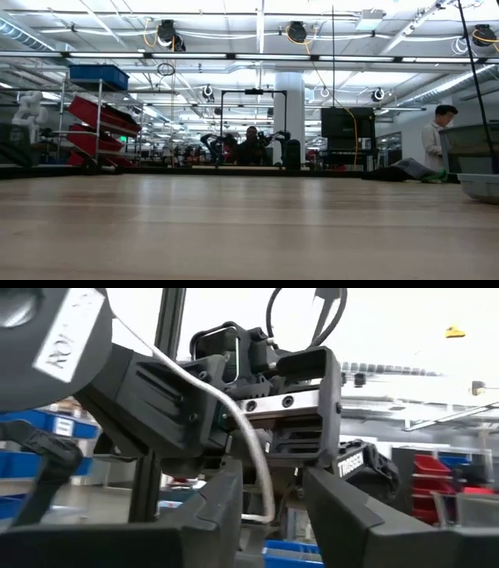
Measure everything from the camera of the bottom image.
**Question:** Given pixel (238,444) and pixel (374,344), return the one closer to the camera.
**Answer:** pixel (238,444)

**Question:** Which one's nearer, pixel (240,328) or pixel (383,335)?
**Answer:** pixel (240,328)

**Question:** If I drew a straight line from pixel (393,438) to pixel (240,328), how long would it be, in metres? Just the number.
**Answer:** 5.33

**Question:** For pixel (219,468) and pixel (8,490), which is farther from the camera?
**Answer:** pixel (8,490)

